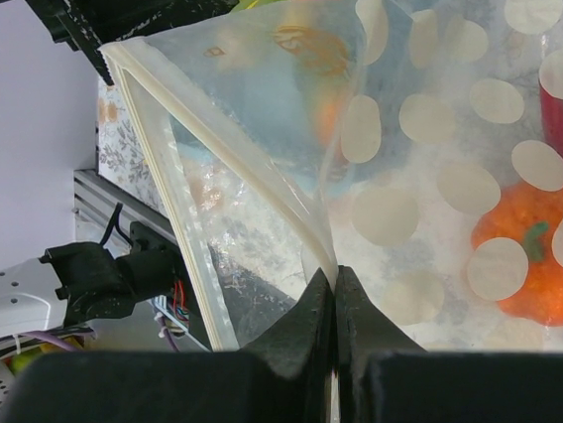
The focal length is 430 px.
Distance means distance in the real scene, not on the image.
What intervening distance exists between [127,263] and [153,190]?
0.110 meters

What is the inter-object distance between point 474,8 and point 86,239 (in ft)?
2.395

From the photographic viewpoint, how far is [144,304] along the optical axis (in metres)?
0.685

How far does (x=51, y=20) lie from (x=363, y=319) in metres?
0.232

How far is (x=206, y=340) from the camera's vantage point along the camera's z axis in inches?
22.32

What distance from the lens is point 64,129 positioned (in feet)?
2.477

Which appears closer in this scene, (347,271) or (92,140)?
(347,271)

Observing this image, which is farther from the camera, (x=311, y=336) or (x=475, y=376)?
(x=311, y=336)

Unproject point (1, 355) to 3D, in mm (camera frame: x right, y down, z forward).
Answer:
(-467, 244, 778)

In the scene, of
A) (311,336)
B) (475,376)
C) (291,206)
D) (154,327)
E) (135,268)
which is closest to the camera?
(475,376)

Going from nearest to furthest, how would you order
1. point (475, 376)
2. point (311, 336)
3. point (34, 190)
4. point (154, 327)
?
1. point (475, 376)
2. point (311, 336)
3. point (154, 327)
4. point (34, 190)

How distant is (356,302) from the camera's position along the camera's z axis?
105 millimetres

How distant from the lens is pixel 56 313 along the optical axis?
18.60 inches

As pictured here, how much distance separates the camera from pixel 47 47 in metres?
0.695

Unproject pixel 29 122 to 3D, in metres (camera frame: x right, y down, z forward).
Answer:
(-0.385, -0.136, 0.715)

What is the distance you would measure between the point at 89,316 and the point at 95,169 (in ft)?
1.115

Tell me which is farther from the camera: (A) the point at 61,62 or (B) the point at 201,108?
(A) the point at 61,62

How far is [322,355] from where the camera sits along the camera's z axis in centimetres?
7.3

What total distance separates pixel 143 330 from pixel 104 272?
0.228 metres

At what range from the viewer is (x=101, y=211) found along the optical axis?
0.735 metres

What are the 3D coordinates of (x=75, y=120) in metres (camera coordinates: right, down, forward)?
(-0.337, -0.150, 0.761)

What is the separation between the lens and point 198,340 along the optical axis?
0.582 meters

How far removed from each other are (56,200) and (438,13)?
0.721 meters
